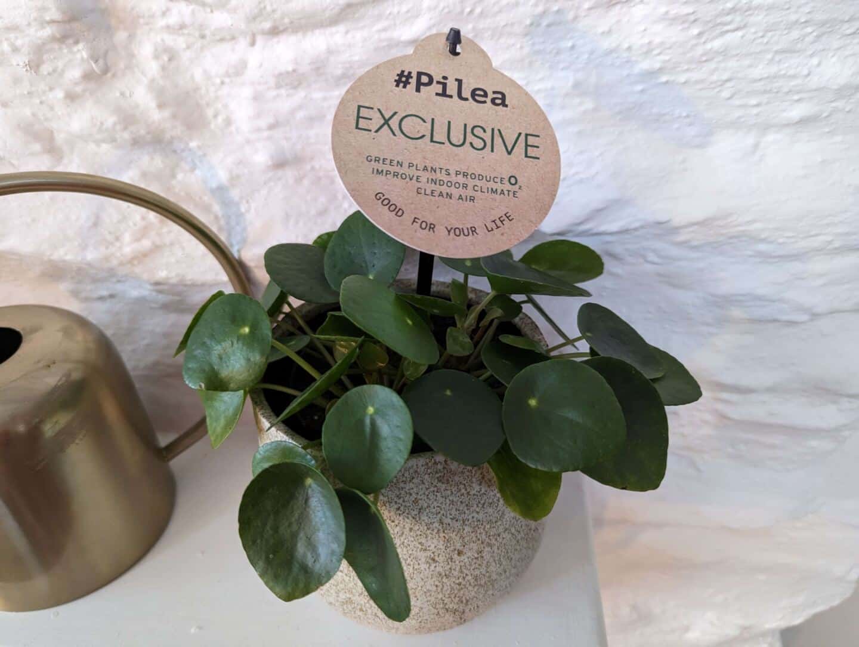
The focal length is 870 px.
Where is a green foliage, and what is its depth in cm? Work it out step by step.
Location: (417, 397)
Edge pixels: (207, 418), (688, 371)
Apparent size = √((688 − 207)² + (418 − 371)²) = 483 px
Physical size ≈ 20.0 cm
Distance from the camera = focal length × physical size ÷ apparent size = 870 × 20.0 ÷ 483 = 36.0 cm
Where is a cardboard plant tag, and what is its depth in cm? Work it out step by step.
Location: (447, 152)
Edge pixels: (349, 88), (544, 216)
Apparent size = √((544 − 349)² + (216 − 88)²) = 233 px
Physical size ≈ 9.8 cm
Distance from the camera = focal length × physical size ÷ apparent size = 870 × 9.8 ÷ 233 = 36.6 cm
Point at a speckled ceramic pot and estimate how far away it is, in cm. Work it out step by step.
Location: (436, 529)
Edge pixels: (400, 285), (462, 622)
Apparent size = √((462 − 400)² + (622 − 285)²) = 343 px
Physical size ≈ 15.4 cm
Distance from the camera = focal length × physical size ÷ apparent size = 870 × 15.4 ÷ 343 = 39.1 cm
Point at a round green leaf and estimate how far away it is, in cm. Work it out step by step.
Location: (292, 529)
Edge pixels: (282, 464), (302, 596)
Apparent size = √((302 − 282)² + (596 − 464)²) = 134 px
Physical size ≈ 5.2 cm
Distance from the camera = focal length × physical size ÷ apparent size = 870 × 5.2 ÷ 134 = 33.8 cm
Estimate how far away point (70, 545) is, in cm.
45.8
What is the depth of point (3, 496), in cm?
42.1
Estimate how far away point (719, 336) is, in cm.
53.0
